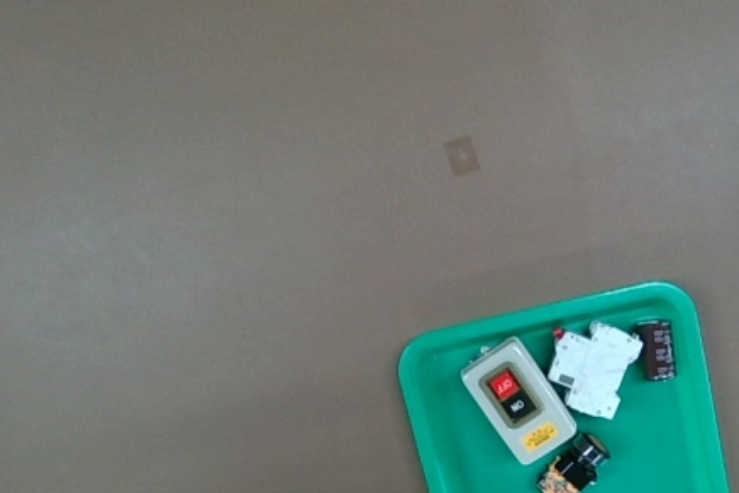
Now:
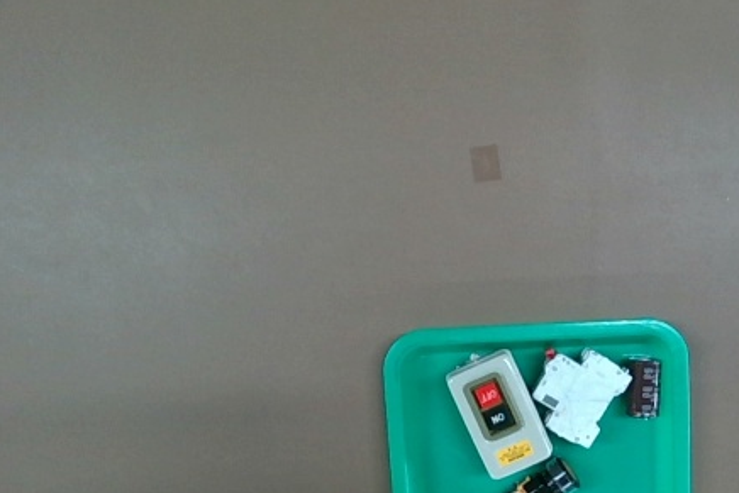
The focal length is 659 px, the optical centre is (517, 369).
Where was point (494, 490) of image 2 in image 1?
[526, 474]
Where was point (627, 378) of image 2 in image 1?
[639, 344]
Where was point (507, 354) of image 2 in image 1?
[516, 342]
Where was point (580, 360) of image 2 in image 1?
[589, 334]
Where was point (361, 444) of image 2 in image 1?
[392, 451]
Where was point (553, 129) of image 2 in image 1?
[522, 108]
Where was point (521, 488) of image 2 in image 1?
[553, 468]
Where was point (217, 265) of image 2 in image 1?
[223, 303]
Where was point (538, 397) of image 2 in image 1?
[553, 378]
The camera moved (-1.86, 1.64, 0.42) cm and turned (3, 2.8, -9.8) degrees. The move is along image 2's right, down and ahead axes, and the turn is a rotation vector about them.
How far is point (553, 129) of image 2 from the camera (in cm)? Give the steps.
Same point in image 1: (522, 108)
Lens distortion: small
With the camera's turn undone = (522, 108) rotated by (-3, -2.8, 9.8) degrees = (531, 149)
Parallax in x = 531 − 553 = -22 px
Pixels from centre = 531 − 517 = 14 px
Depth = (focal length × move right − pixels from centre × move ahead) / parallax = (659 × (-1.86) − 14 × 0.42) / (-22) = (-1225.74 − 5.88) / (-22) = -1231.62 / (-22) = 56.0 cm
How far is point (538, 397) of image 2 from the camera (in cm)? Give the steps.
Same point in image 1: (553, 378)
Lens distortion: small
With the camera's turn undone = (553, 378) rotated by (-3, -2.8, 9.8) degrees = (516, 416)
Parallax in x = 516 − 538 = -22 px
Pixels from centre = 516 − 517 = -1 px
Depth = (focal length × move right − pixels from centre × move ahead) / parallax = (659 × (-1.86) − (-1) × 0.42) / (-22) = (-1225.74 − (-0.42)) / (-22) = -1225.32 / (-22) = 55.7 cm
